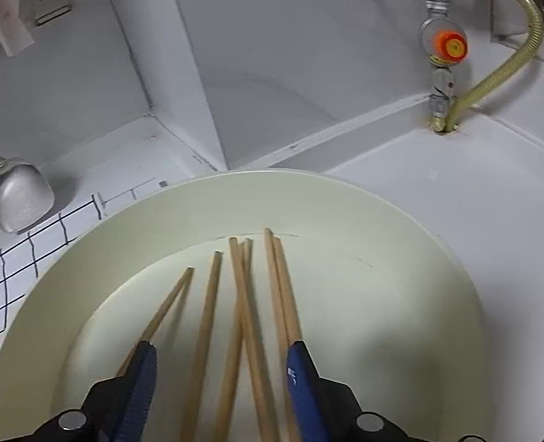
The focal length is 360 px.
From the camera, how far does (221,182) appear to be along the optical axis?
270 mm

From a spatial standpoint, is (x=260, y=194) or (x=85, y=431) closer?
(x=85, y=431)

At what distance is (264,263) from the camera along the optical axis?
0.270 meters

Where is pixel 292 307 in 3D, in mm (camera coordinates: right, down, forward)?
(14, 57, 234)

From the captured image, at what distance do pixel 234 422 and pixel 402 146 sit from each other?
35.5 centimetres

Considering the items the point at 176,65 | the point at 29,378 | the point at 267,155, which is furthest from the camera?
the point at 267,155

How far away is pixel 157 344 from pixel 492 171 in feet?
1.269

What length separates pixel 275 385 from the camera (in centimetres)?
19.8

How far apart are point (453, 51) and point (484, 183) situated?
0.142 metres

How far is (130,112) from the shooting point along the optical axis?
1.667ft

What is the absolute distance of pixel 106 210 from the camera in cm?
38.0

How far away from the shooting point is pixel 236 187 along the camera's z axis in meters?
0.271

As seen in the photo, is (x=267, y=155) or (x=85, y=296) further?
(x=267, y=155)

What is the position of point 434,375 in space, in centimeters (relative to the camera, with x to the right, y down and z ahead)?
(9.9, 8.6, 18.4)

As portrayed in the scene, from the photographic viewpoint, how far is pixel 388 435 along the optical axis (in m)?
0.067

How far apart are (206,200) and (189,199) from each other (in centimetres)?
1.3

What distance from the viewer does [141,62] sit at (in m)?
0.444

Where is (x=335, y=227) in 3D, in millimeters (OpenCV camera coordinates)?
(47, 4, 261)

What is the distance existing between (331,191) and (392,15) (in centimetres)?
24.7

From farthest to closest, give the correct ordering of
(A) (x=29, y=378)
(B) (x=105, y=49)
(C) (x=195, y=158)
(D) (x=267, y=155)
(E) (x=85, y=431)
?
(B) (x=105, y=49), (C) (x=195, y=158), (D) (x=267, y=155), (A) (x=29, y=378), (E) (x=85, y=431)

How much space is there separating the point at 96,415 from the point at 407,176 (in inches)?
14.35

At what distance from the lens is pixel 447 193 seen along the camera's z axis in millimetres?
340

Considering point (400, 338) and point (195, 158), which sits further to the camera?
point (195, 158)
